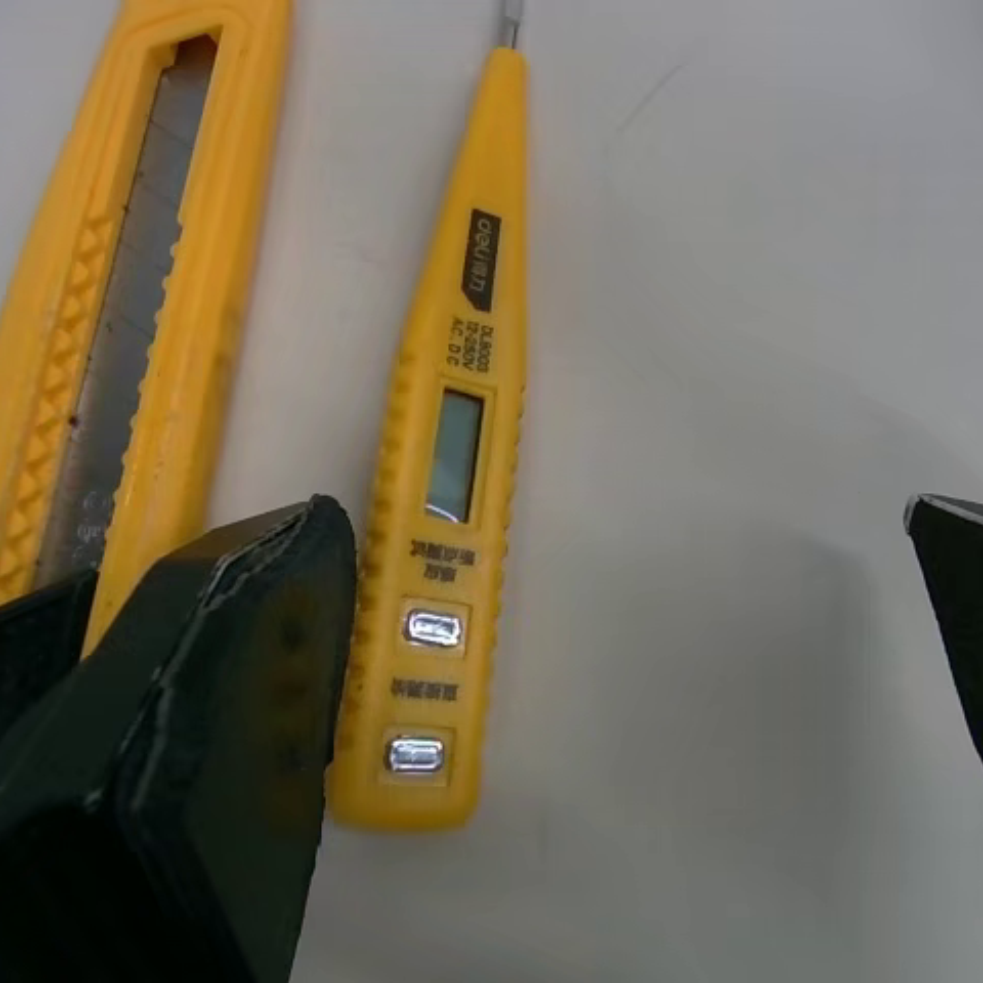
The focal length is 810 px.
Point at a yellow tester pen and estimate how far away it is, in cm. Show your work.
Pixel: (445, 441)
Opposite edges: (388, 407), (518, 423)
Span in pixels = sqrt((518 - 388)^2 + (423 - 407)^2) = 131 px
Real span: about 1.7 cm
Distance = focal length * real span / span in pixels = 810 * 1.7 / 131 = 10.5 cm
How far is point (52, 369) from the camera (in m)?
0.108
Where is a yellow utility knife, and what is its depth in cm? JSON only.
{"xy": [113, 308], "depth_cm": 11.6}
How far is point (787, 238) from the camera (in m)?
0.127
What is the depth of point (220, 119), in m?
0.118
